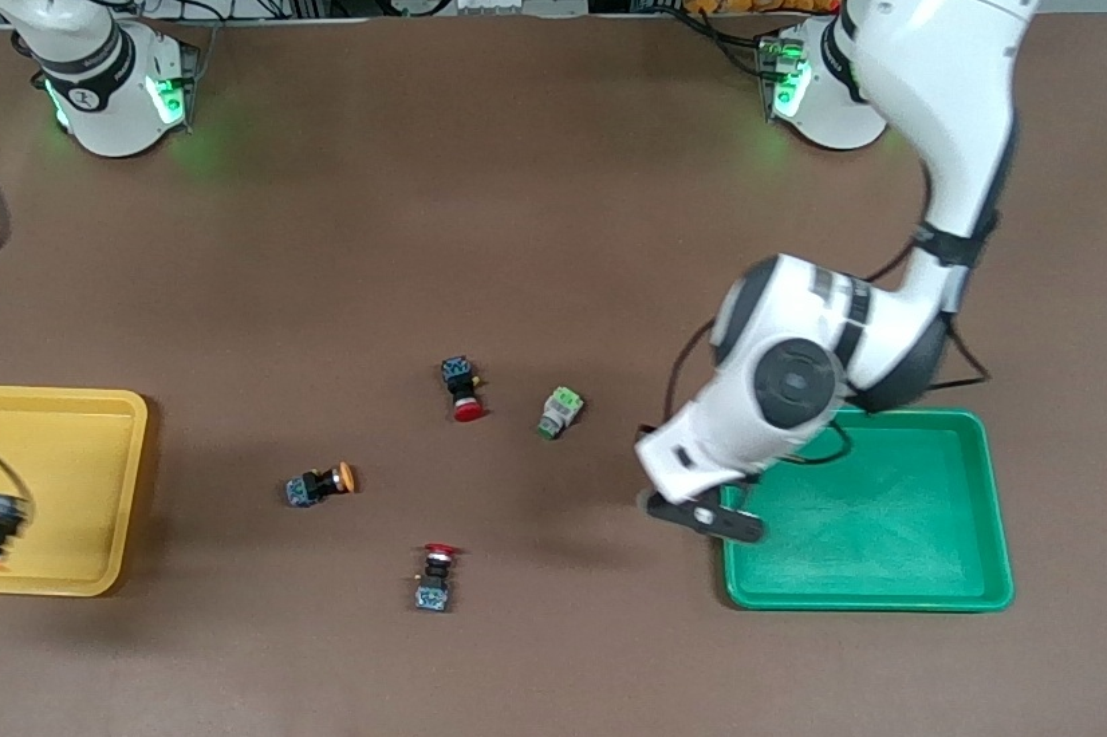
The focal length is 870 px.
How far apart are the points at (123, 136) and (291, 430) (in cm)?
50.3
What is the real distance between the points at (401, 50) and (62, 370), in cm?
68.5
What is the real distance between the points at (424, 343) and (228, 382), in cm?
26.4
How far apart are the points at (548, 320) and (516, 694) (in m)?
0.486
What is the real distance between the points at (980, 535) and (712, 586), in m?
0.336
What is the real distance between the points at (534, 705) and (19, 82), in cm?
117.9
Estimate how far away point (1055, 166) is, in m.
1.252
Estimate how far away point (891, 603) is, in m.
1.026
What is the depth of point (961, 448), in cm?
110.1
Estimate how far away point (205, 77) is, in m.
1.329
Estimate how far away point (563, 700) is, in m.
1.010
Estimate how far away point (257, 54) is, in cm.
133.9
